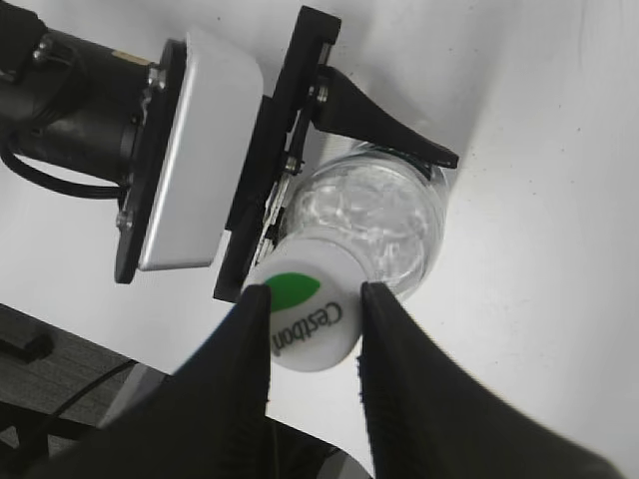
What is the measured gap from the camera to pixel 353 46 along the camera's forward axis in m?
0.263

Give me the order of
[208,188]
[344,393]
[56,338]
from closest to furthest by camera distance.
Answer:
1. [208,188]
2. [344,393]
3. [56,338]

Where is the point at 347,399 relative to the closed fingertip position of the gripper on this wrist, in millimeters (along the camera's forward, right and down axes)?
(206, 18, 94)

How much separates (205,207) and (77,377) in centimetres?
150.3

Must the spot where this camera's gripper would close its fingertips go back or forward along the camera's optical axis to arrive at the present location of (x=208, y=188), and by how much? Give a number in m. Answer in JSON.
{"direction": "forward", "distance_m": 0.023}

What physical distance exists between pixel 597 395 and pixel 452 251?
116mm

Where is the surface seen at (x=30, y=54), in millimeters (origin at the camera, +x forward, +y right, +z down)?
(182, -107, -61)

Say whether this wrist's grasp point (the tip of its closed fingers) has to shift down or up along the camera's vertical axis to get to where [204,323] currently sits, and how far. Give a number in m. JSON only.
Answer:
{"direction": "down", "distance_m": 0.046}

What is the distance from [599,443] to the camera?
289 millimetres

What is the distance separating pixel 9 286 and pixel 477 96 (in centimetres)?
36.4

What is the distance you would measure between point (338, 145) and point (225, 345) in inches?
8.10

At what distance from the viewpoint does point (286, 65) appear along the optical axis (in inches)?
8.10

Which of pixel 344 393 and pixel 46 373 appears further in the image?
pixel 46 373

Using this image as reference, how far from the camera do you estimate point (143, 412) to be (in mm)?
71

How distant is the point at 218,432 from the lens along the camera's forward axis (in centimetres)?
6.6

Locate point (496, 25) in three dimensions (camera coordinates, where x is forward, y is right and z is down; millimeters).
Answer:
(242, 86, -96)

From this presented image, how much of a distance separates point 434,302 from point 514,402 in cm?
7.8

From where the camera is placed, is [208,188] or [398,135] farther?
[398,135]

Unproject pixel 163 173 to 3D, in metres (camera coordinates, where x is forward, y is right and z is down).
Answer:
(0.139, -0.045, -0.014)

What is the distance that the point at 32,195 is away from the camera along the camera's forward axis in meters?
0.350

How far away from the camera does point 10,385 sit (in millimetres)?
1498

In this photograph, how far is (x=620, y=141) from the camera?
242mm

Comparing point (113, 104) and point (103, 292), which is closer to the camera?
point (113, 104)

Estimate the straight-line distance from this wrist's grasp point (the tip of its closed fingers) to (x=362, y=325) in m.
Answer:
0.014

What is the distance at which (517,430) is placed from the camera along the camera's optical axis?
0.064 m

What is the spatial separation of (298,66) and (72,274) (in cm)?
25.5

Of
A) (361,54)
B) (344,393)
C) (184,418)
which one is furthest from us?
(344,393)
